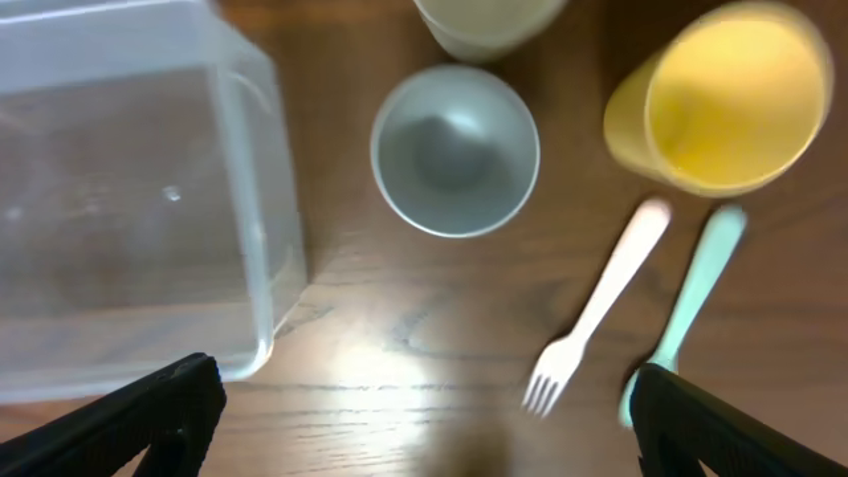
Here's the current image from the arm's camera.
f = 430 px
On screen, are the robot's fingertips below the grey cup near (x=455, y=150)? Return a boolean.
True.
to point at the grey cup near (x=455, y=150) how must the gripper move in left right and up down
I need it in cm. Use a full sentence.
To aim the arm at the grey cup near (x=455, y=150), jog it 2.1 cm to the right and 0.7 cm up.
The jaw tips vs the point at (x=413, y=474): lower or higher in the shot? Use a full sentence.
In the shot, the jaw tips appear higher than the point at (x=413, y=474).
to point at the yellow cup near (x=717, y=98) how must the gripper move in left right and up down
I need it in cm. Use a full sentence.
To aim the arm at the yellow cup near (x=717, y=98), jog it 16.1 cm to the right and 4.3 cm up.
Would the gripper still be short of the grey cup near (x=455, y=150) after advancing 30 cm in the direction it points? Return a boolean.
False
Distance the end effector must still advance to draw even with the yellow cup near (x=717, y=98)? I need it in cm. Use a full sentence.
Only counting the approach direction, the yellow cup near (x=717, y=98) is forward of the fingertip plane by 17.2 cm.
